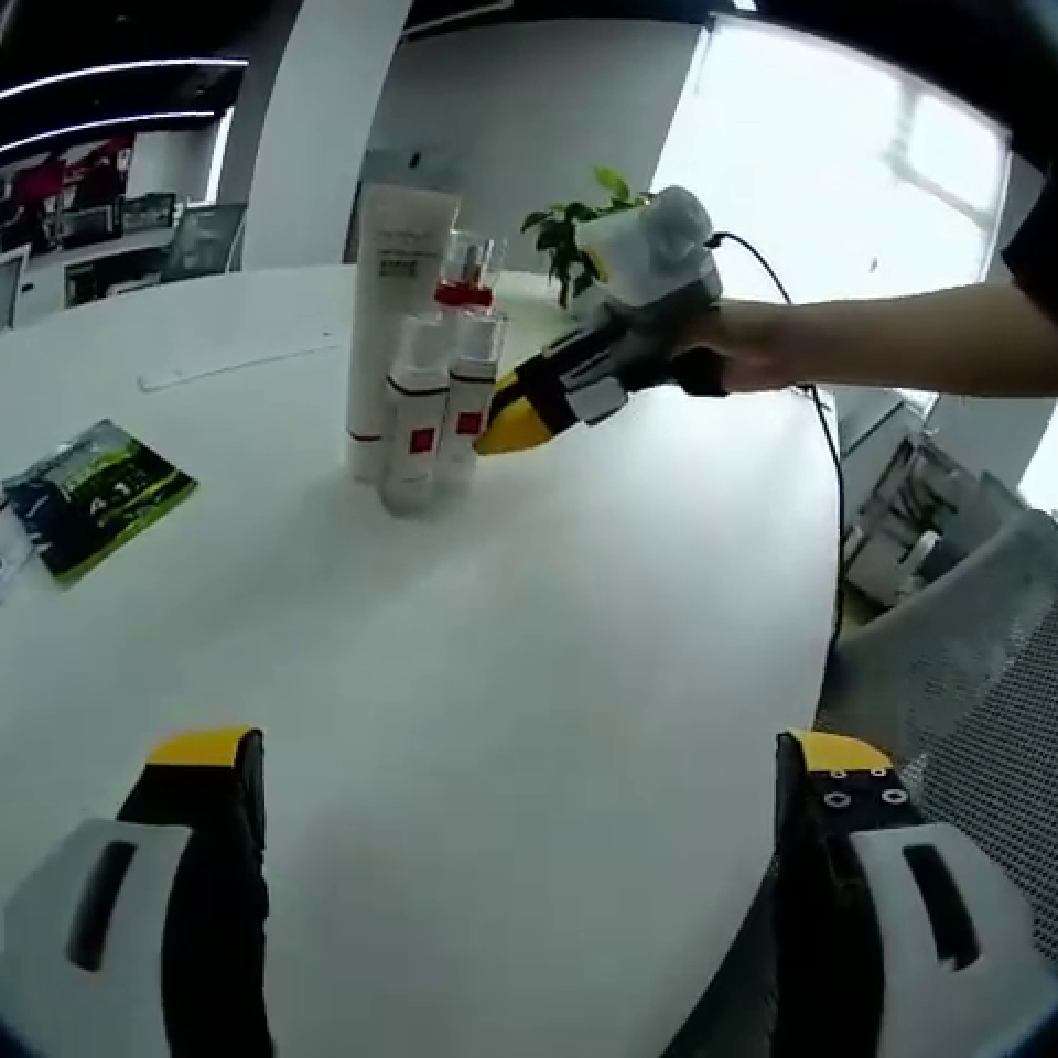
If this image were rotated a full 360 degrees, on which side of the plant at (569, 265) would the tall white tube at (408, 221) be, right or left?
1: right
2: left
2
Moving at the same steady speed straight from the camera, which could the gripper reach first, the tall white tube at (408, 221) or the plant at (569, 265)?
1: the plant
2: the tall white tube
2
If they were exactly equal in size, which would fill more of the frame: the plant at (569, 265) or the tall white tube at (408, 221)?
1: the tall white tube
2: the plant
1
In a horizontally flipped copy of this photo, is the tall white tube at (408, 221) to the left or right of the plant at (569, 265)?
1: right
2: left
1
